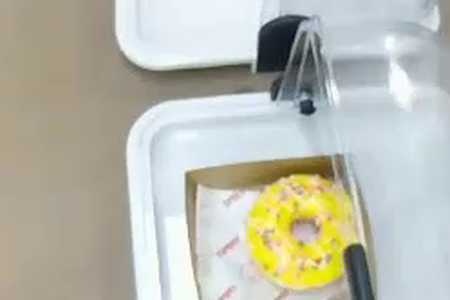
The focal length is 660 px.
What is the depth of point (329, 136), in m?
0.567
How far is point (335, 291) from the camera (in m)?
0.519
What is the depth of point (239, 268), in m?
0.532
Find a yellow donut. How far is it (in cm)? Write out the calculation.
Position in the image: (300, 223)
Endpoints: (300, 174), (300, 290)
Size in the image = 290 - 174 = 116 px
Real size ≈ 9.4 cm
Depth = focal length × real size / size in the image = 660 × 9.4 / 116 = 53.5 cm
